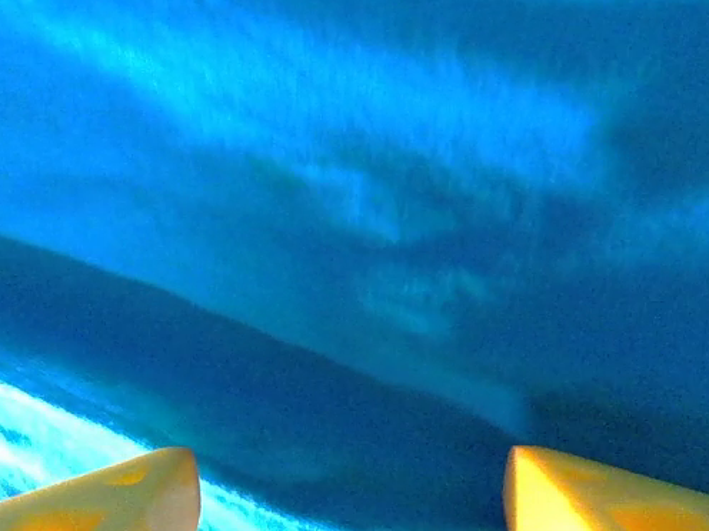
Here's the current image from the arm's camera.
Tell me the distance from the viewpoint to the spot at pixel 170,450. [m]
~0.086 meters
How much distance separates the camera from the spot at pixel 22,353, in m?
~0.126 meters
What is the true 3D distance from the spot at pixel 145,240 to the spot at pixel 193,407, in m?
~0.037 meters
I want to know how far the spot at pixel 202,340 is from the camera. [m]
~0.118 meters
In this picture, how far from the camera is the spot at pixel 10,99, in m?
~0.110 meters
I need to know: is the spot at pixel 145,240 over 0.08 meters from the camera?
yes
